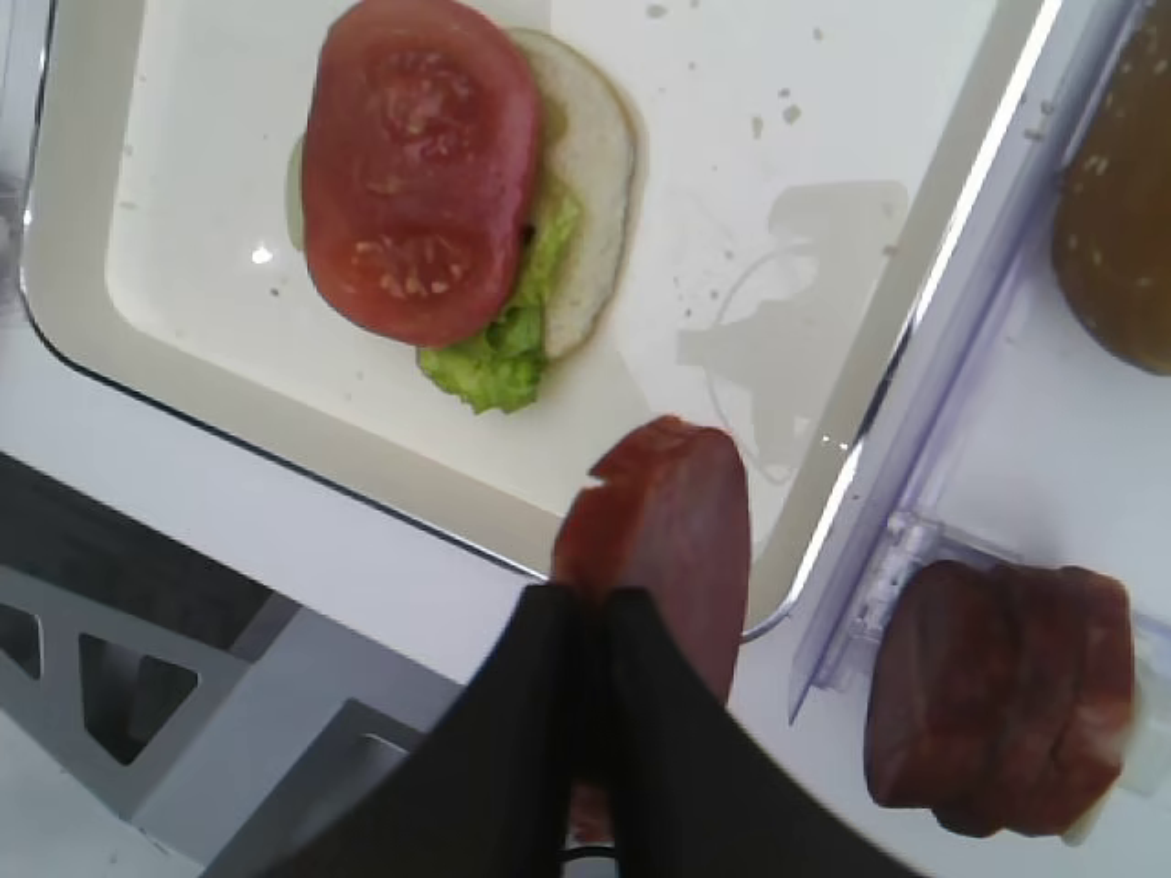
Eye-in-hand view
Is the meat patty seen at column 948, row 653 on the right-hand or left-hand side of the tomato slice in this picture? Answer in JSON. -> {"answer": "right"}
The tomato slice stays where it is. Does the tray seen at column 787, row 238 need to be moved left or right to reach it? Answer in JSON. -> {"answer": "left"}
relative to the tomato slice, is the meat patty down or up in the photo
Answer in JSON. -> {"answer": "down"}
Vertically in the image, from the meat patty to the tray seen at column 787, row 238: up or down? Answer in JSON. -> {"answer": "up"}
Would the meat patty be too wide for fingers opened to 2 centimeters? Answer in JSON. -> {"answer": true}
